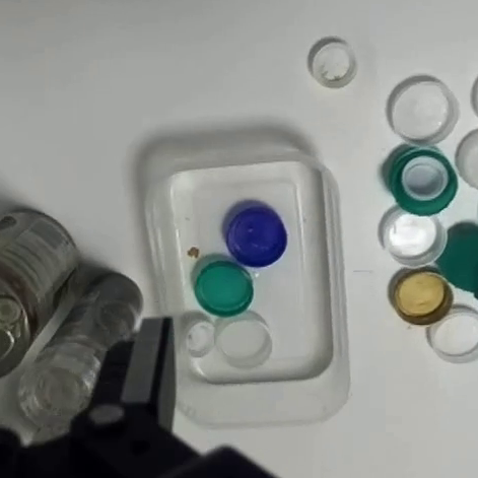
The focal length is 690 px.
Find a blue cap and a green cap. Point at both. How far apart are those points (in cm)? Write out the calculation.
Blue cap: at (256, 235), depth ≈ 46.1 cm
Green cap: at (224, 288), depth ≈ 47.2 cm
Offset across the image ≈ 4.1 cm
Depth offset = 47.2 − 46.1 = 1.1 cm
Total distance = √(offset across the image² + depth offset²) = √(4.1² + 1.1²) = 4.2 cm
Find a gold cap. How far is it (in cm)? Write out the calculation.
Position in the image: (421, 296)
Edge pixels: (389, 296), (453, 296)
Size in the image = 453 − 389 = 64 px
Actual size ≈ 4.3 cm
Depth = focal length × actual size ÷ size in the image = 690 × 4.3 ÷ 64 = 46.4 cm
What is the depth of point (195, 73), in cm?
43.4
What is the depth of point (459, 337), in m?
0.483
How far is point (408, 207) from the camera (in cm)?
43.5
